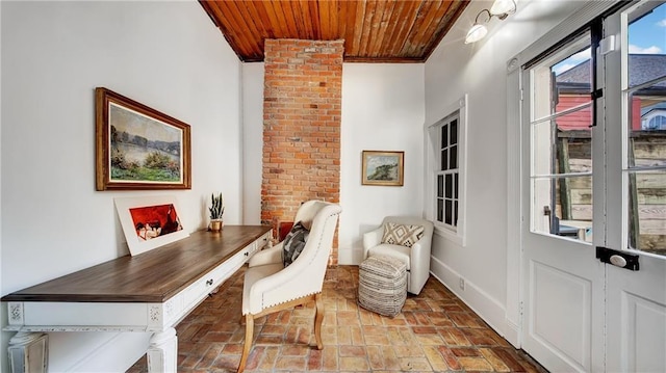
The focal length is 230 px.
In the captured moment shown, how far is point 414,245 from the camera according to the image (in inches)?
99.4

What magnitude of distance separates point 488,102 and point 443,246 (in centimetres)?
166

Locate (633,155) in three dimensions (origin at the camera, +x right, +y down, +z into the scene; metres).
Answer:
(1.43, -0.15, 1.11)

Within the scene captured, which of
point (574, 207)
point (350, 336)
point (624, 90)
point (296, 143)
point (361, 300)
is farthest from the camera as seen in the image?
point (296, 143)

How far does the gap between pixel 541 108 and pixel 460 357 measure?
1.82m

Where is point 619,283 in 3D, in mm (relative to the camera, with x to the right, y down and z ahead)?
(1383, 467, 1121)

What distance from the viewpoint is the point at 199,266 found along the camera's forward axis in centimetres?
129

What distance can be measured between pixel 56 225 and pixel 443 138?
137 inches

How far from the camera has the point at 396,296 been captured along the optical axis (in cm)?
211

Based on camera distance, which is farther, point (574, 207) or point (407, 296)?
point (407, 296)

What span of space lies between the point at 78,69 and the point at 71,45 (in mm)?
111

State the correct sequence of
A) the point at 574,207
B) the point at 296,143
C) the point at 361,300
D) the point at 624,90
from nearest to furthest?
1. the point at 624,90
2. the point at 574,207
3. the point at 361,300
4. the point at 296,143

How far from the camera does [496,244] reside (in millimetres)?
1932

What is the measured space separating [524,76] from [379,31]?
5.87ft

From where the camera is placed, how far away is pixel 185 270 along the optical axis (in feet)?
4.00

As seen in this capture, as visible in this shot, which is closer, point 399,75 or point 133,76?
point 133,76

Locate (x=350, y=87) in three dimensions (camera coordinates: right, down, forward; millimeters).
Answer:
(255, -1469, 3453)

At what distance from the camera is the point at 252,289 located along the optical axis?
4.78 ft

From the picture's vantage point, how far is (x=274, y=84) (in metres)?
3.17

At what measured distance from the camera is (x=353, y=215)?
3479mm

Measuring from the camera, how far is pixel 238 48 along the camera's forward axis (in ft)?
10.3

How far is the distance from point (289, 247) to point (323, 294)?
3.25ft

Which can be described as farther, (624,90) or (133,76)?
(133,76)
